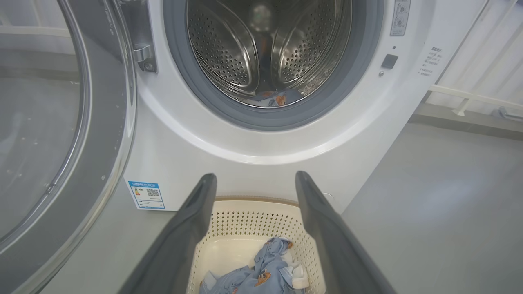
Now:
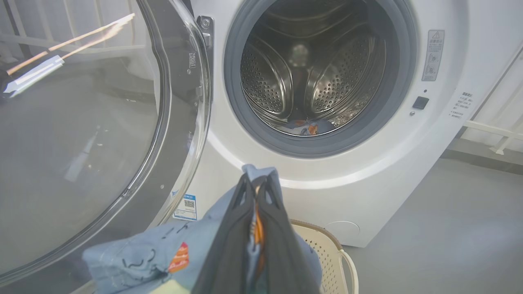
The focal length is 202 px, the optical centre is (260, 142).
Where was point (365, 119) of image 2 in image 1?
[333, 83]
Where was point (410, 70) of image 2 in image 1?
[378, 23]
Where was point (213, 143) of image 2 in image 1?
[165, 122]
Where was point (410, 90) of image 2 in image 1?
[378, 47]
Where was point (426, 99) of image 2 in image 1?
[395, 57]
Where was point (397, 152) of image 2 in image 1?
[367, 117]
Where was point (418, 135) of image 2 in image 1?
[387, 97]
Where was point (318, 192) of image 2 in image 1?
[289, 166]
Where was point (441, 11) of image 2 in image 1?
out of view
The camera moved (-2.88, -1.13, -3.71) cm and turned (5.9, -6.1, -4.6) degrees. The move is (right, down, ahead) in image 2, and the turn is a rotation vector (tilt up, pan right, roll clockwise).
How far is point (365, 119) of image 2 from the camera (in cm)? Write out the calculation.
Same point in image 1: (333, 83)
Lens distortion: small
Corrected for the turn = (333, 83) rotated by (-5.9, 6.1, 4.6) degrees = (360, 110)
Disparity in y = 110 - 119 = -9 px, too small to triangulate
Depth: about 39.0 cm
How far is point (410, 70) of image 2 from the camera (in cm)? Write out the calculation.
Same point in image 1: (378, 23)
Lens distortion: small
Corrected for the turn = (378, 23) rotated by (-5.9, 6.1, 4.6) degrees = (410, 53)
Disparity in y = 53 - 70 = -17 px
Pixels from centre = 53 - 142 = -89 px
Depth = (focal length * move down - pixels from centre * move ahead) / disparity = (202 * (-1.13) - (-89) * (-3.71)) / (-17) = (-228.26 - 330.19) / (-17) = -558.45 / (-17) = 32.9 cm
